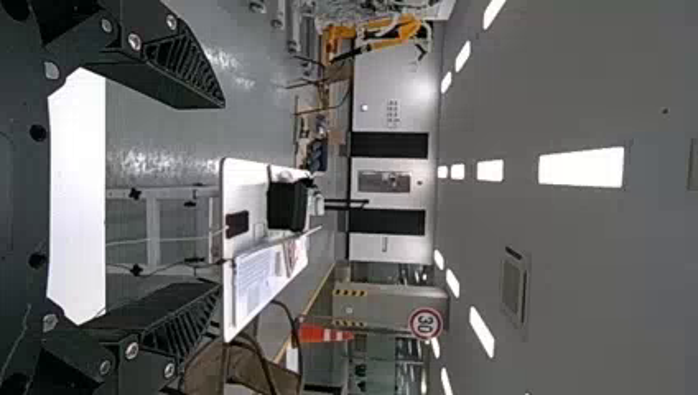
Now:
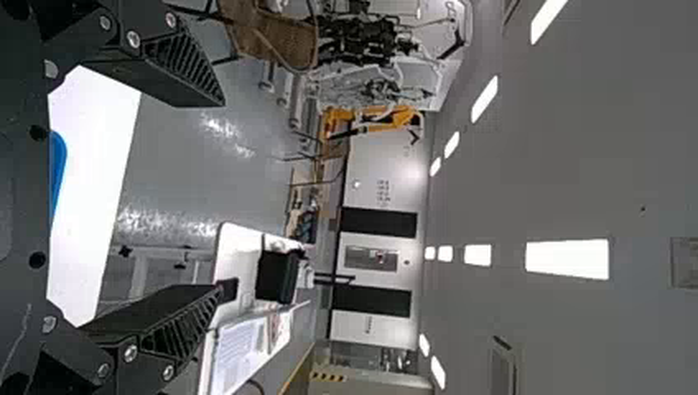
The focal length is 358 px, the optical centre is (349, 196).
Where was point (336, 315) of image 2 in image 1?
[353, 237]
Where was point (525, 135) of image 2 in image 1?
[542, 39]
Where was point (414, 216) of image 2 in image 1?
[425, 136]
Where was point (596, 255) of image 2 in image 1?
[611, 164]
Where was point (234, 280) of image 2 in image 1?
[244, 213]
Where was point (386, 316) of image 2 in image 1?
[401, 236]
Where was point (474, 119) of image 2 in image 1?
[486, 25]
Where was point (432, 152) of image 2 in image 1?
[442, 66]
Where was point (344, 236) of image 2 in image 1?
[356, 161]
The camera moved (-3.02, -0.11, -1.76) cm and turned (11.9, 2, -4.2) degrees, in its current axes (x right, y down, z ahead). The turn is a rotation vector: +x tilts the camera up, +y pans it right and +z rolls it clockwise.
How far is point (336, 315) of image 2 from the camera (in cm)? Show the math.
Same point in image 1: (353, 237)
Lens distortion: small
With the camera's turn undone = (353, 237) rotated by (-11.9, -2, 4.2) degrees = (334, 315)
Parallax in x = 334 - 336 = -2 px, too small to triangulate
Estimated depth ≈ 976.6 cm
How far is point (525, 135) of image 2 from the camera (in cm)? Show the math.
Same point in image 1: (542, 39)
Lens distortion: small
With the camera's turn undone = (542, 39) rotated by (-11.9, -2, 4.2) degrees = (523, 136)
Parallax in x = 523 - 525 = -2 px, too small to triangulate
Estimated depth ≈ 391.2 cm
